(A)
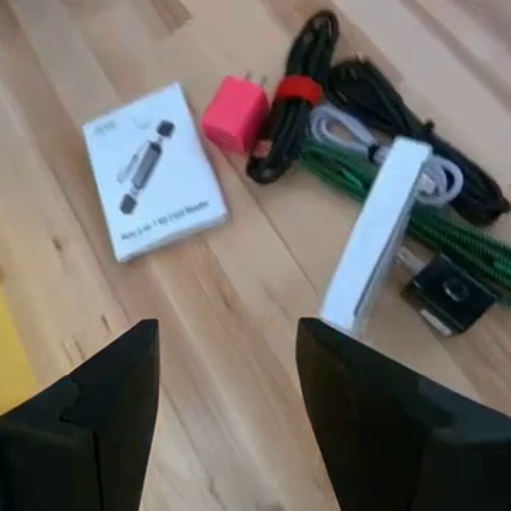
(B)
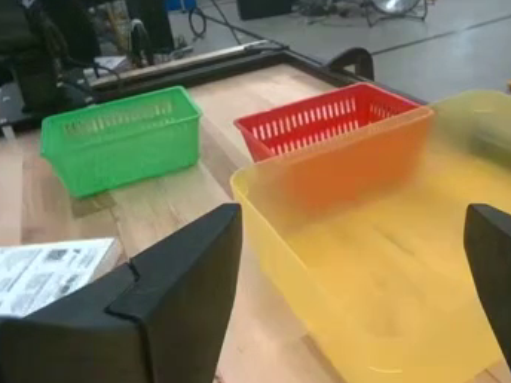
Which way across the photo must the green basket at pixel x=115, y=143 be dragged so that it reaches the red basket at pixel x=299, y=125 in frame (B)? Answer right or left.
right
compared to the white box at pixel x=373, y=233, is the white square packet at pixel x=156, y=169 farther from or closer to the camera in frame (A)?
farther
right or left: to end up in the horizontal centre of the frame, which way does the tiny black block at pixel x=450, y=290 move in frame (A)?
left
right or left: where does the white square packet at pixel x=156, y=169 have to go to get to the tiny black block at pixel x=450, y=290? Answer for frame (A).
right
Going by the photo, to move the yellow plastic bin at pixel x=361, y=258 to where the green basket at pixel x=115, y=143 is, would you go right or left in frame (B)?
left
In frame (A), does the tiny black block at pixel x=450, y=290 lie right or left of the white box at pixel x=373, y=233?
right
